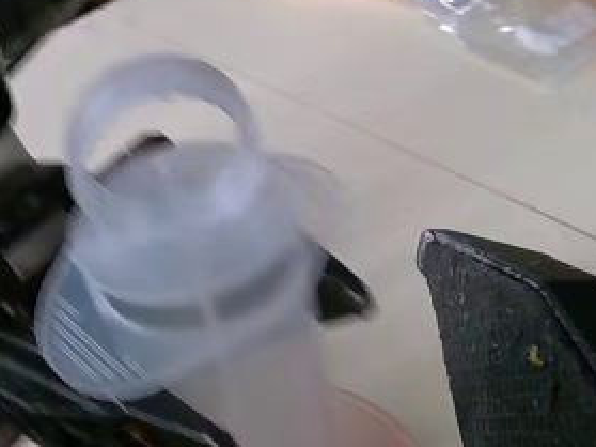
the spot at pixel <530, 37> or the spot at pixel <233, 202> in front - the spot at pixel <233, 202>
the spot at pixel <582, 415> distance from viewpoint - 7cm
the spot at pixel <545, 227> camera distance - 43cm
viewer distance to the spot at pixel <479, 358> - 9cm
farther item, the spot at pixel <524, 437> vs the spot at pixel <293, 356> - the spot at pixel <293, 356>
